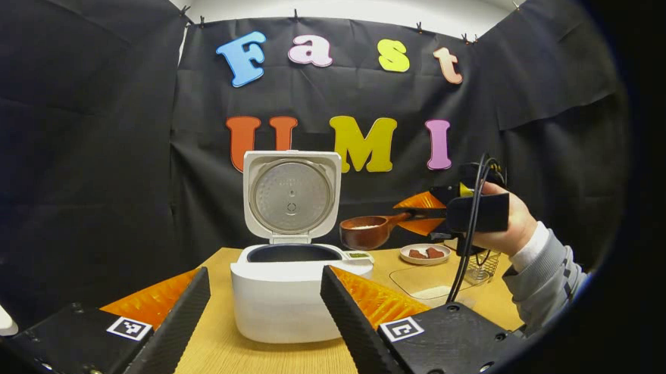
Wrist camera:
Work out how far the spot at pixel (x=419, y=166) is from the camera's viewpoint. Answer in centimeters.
125.6 centimeters
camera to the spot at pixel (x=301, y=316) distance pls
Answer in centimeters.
31.9 centimeters
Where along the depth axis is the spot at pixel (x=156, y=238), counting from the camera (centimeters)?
84.0 centimeters
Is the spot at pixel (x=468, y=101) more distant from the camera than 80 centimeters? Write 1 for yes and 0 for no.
1
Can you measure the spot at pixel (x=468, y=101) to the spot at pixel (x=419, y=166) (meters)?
0.619 meters
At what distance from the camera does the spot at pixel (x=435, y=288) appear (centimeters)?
59.5 centimeters
